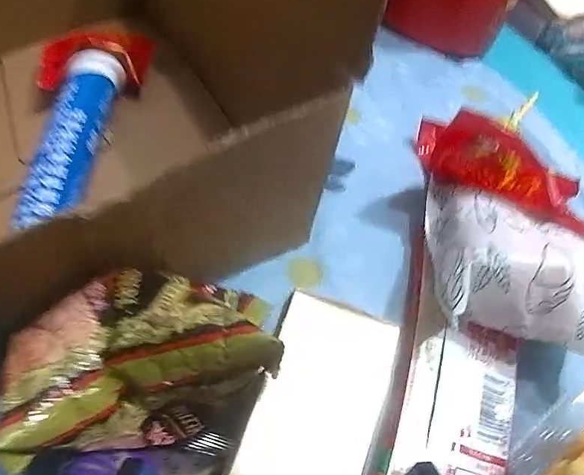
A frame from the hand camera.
<question>Is the separation between the flat red-and-white packet at (x=463, y=409) and the camera under 9 cm?
(A) Yes
(B) No</question>
<answer>(B)</answer>
<question>camera to the blue tube at (x=68, y=140) distance pls
(A) 18.6 cm
(B) 36.3 cm</question>
<answer>(A)</answer>
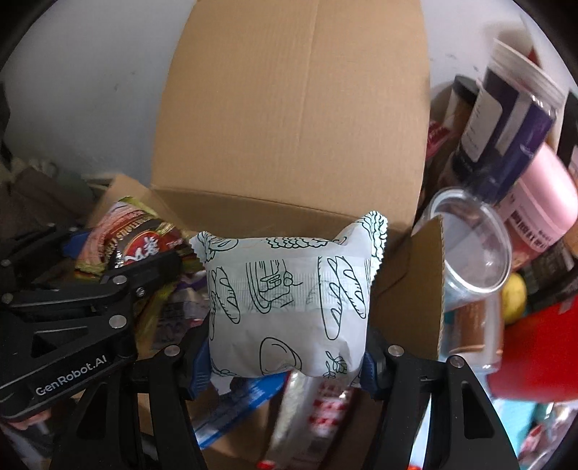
<question>Is the separation between the pale bread-print packet at (x=289, y=296) and the camera under 20 cm?
(A) No
(B) Yes</question>
<answer>(B)</answer>
<question>camera to point (x=273, y=216) distance pls
(A) 10.2 cm
(B) 5.9 cm
(C) 17.7 cm</question>
<answer>(C)</answer>
